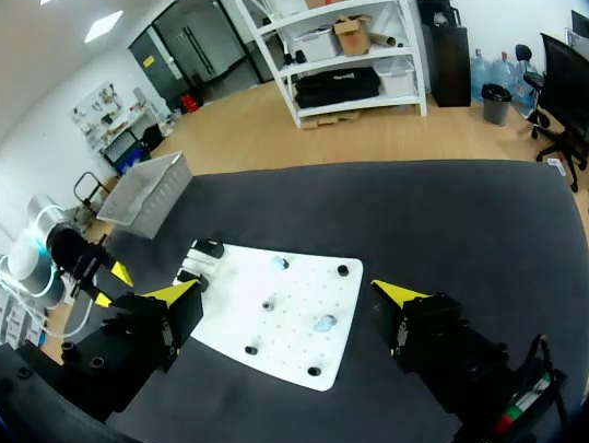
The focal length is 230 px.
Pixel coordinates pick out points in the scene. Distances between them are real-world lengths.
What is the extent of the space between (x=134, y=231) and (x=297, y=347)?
1.571 feet

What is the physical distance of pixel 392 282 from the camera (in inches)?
9.49

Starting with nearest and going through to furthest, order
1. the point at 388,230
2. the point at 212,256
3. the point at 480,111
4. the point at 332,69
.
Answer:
the point at 388,230
the point at 212,256
the point at 480,111
the point at 332,69

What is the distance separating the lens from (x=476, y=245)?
21.7cm

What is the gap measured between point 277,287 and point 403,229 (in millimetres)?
179

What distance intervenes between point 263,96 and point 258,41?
1.61m

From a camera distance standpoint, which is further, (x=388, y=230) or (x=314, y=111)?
(x=314, y=111)

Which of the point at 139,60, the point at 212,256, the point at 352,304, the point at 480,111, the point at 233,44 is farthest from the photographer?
the point at 139,60

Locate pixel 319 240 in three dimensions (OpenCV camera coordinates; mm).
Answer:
(34, 26, 317)

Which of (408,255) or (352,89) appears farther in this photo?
(352,89)

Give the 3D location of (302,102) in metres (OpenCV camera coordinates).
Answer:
(0.069, -1.055, 1.865)

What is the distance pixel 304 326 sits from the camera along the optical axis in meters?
0.25

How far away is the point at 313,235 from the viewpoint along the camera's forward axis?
0.33m

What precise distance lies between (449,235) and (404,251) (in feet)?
0.21

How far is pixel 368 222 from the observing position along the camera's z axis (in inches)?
11.92

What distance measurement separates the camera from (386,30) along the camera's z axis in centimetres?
127.3

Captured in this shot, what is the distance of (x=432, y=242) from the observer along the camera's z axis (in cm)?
24.8

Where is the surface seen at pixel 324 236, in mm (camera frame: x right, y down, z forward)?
(40, 21, 317)

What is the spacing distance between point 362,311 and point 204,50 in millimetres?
4347

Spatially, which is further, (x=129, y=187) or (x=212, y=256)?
(x=129, y=187)

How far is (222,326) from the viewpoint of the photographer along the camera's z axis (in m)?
0.28

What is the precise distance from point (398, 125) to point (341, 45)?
0.74m

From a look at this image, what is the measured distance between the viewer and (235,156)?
2090mm
